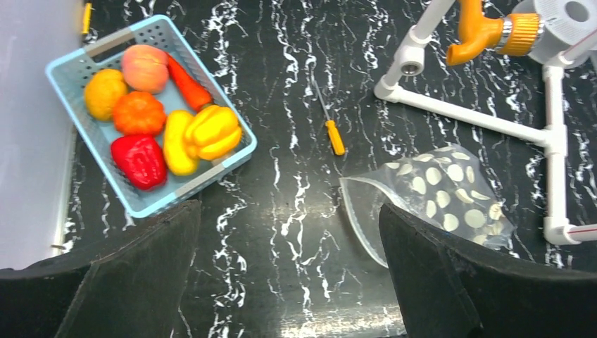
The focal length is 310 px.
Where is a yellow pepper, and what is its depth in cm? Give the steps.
Position in the image: (214, 130)
Edges: (185, 143), (238, 122)
Size in the image = sqrt((238 - 185)^2 + (143 - 122)^2) = 57 px
Physical size: about 8.4 cm
Distance from the camera = focal length * physical size / size in the image = 310 * 8.4 / 57 = 45.7 cm
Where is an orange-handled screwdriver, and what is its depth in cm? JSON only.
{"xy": [332, 130], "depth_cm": 56.3}
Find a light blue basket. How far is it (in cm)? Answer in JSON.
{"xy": [71, 70], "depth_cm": 48.5}
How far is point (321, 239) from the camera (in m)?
0.52
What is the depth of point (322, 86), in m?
0.60
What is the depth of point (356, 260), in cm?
51.6
